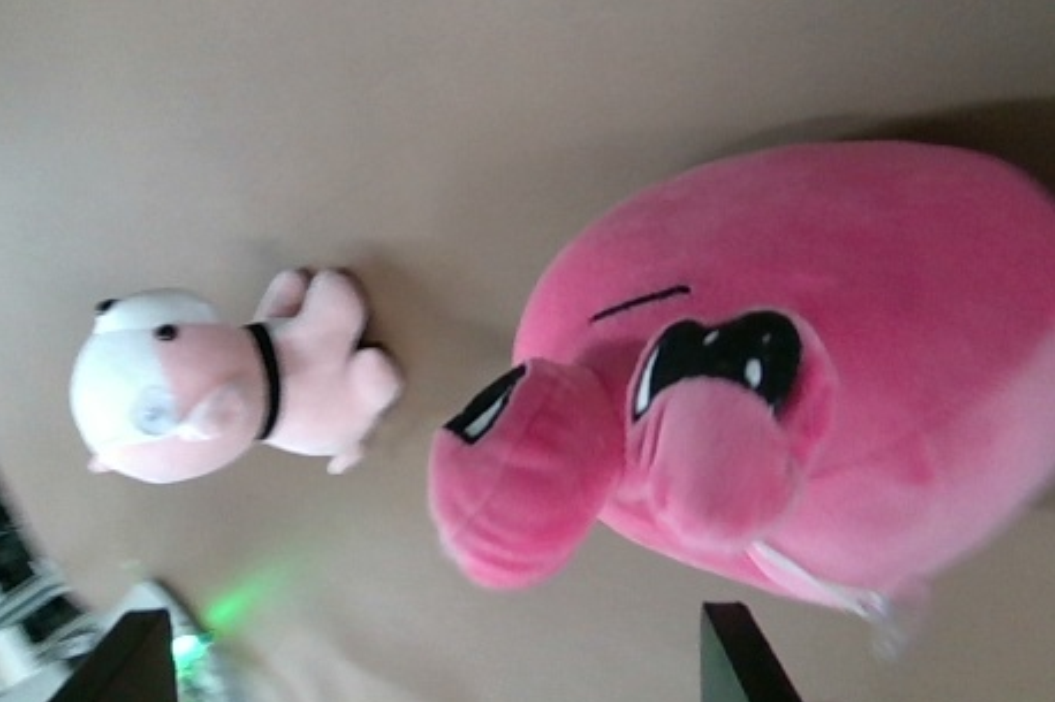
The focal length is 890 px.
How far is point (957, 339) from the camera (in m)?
0.23
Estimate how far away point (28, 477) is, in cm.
146.3
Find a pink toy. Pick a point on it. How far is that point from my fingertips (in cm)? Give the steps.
Where the fingertips would meet: at (439, 620), depth ≈ 16.4 cm
Pink toy: at (178, 390), depth ≈ 48.0 cm
Ahead = object depth − fingertip depth = 48.0 − 16.4 = 31.6 cm
Right of the fingertips ≈ -16.2 cm
Down from the fingertips ≈ -0.9 cm
Total distance = √(ahead² + right² + down²) = √(31.6² + (-16.2)² + (-0.9)²) = 35.5 cm
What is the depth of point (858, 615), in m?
0.42
